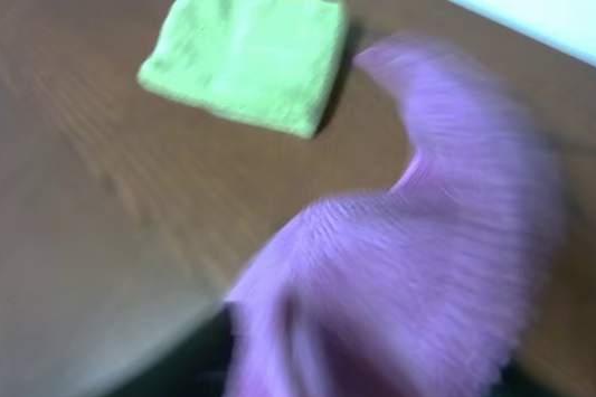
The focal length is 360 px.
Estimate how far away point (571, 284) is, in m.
0.241
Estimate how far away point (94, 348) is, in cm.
27.5
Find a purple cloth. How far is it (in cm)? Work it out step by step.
Location: (343, 272)
Opposite edges: (307, 207), (523, 324)
Apparent size = sqrt((523 - 307)**2 + (324 - 207)**2) = 246 px
Physical size ~ 17.2 cm
Distance from the camera = focal length * physical size / apparent size = 360 * 17.2 / 246 = 25.2 cm
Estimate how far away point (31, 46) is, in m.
0.419
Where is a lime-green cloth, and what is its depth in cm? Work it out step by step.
Location: (244, 59)
Opposite edges: (161, 29), (334, 73)
Apparent size = sqrt((334 - 161)**2 + (73 - 29)**2) = 179 px
Physical size ~ 15.8 cm
Distance from the camera = focal length * physical size / apparent size = 360 * 15.8 / 179 = 31.8 cm
